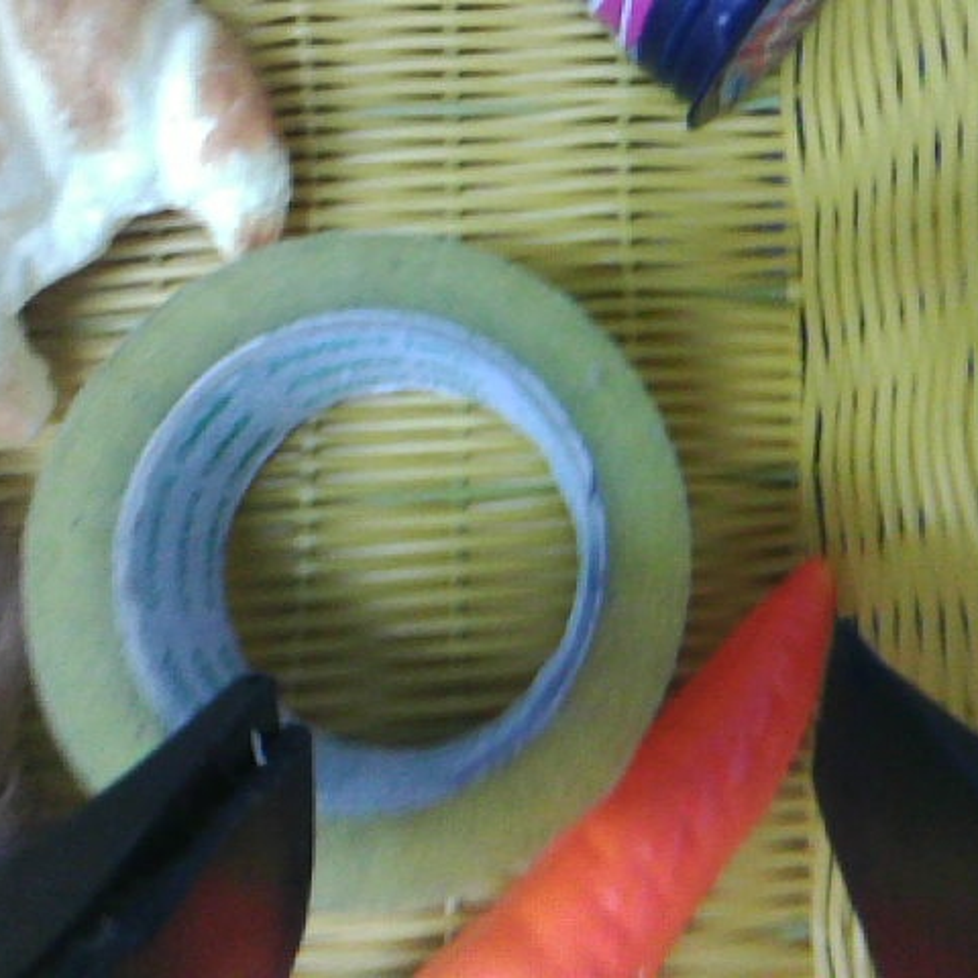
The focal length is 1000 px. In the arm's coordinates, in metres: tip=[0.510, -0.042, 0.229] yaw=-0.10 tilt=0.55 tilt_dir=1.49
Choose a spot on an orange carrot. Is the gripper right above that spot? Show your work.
Orange carrot: at (600, 907)
Spot straight below the gripper: (565, 717)
Error right in the picture ~ 0.005 m
Error up in the picture ~ -0.033 m
Picture right, in the arm's axes = (cos(yaw), sin(yaw)) = (cos(-0.10), sin(-0.10)) = (0.995, -0.100)
Picture up, in the arm's axes = (-sin(yaw), cos(yaw)) = (0.100, 0.995)
Move = error right * picture right + error up * picture up = 0.005 * (0.995, -0.100) + (-0.033) * (0.100, 0.995) = (0.002, -0.033) m
Target = tip + move = (0.510, -0.042) + (0.002, -0.033) = (0.512, -0.075) m
Distance to move = sqrt(0.002**2 + (-0.033)**2) = 0.033 m
Lined up (within 0.02 m)? 0.033 >= 0.02, so no
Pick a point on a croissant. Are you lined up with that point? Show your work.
Croissant: at (58, 121)
Spot straight below the gripper: (565, 717)
Error right in the picture ~ -0.094 m
Error up in the picture ~ 0.111 m
Picture right, in the arm's axes = (cos(yaw), sin(yaw)) = (cos(-0.10), sin(-0.10)) = (0.995, -0.100)
Picture up, in the arm's axes = (-sin(yaw), cos(yaw)) = (0.100, 0.995)
Move = error right * picture right + error up * picture up = -0.094 * (0.995, -0.100) + 0.111 * (0.100, 0.995) = (-0.082, 0.120) m
Target = tip + move = (0.510, -0.042) + (-0.082, 0.120) = (0.428, 0.078) m
Distance to move = sqrt((-0.082)**2 + 0.120**2) = 0.145 m
Lined up (within 0.02 m)? 0.145 >= 0.02, so no
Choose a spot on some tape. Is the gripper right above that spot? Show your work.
Tape: at (320, 320)
Spot straight below the gripper: (565, 717)
Error right in the picture ~ -0.041 m
Error up in the picture ~ 0.069 m
Picture right, in the arm's axes = (cos(yaw), sin(yaw)) = (cos(-0.10), sin(-0.10)) = (0.995, -0.100)
Picture up, in the arm's axes = (-sin(yaw), cos(yaw)) = (0.100, 0.995)
Move = error right * picture right + error up * picture up = -0.041 * (0.995, -0.100) + 0.069 * (0.100, 0.995) = (-0.034, 0.073) m
Target = tip + move = (0.510, -0.042) + (-0.034, 0.073) = (0.476, 0.031) m
Distance to move = sqrt((-0.034)**2 + 0.073**2) = 0.081 m
Lined up (within 0.02 m)? 0.081 >= 0.02, so no
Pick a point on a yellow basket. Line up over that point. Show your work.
Yellow basket: at (813, 265)
Spot straight below the gripper: (565, 717)
Error right in the picture ~ 0.056 m
Error up in the picture ~ 0.093 m
Picture right, in the arm's axes = (cos(yaw), sin(yaw)) = (cos(-0.10), sin(-0.10)) = (0.995, -0.100)
Picture up, in the arm's axes = (-sin(yaw), cos(yaw)) = (0.100, 0.995)
Move = error right * picture right + error up * picture up = 0.056 * (0.995, -0.100) + 0.093 * (0.100, 0.995) = (0.065, 0.087) m
Target = tip + move = (0.510, -0.042) + (0.065, 0.087) = (0.575, 0.045) m
Distance to move = sqrt(0.065**2 + 0.087**2) = 0.109 m
Lined up to begin with (within 0.02 m)? 0.109 >= 0.02, so no
